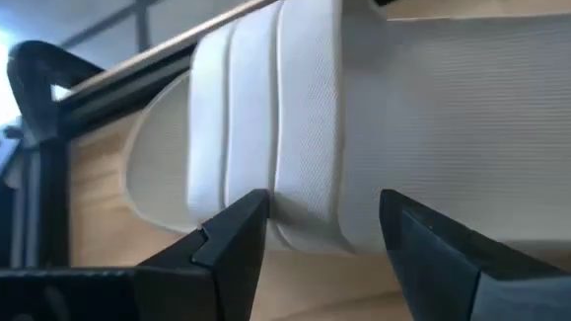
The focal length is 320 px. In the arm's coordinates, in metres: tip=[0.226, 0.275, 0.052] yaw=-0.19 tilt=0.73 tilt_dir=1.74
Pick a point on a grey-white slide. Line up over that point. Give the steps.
Grey-white slide: pixel (271, 114)
Spot straight below the gripper: (324, 202)
Gap right in the image: about -0.016 m
Gap up in the image: about 0.032 m
Image right, in the arm's axes = (cos(yaw), sin(yaw)) = (cos(-0.19), sin(-0.19)) = (0.982, -0.189)
Image up, in the arm's axes = (-sin(yaw), cos(yaw)) = (0.189, 0.982)
Move = gap right * image right + gap up * image up = -0.016 * (0.982, -0.189) + 0.032 * (0.189, 0.982) = (-0.010, 0.034) m
Goal = tip + move = (0.226, 0.275) + (-0.010, 0.034) = (0.216, 0.309) m
Length of the move = sqrt((-0.010)^2 + 0.034^2) = 0.035 m
Lined up before moving (within 0.02 m)? 0.035 >= 0.02, so no
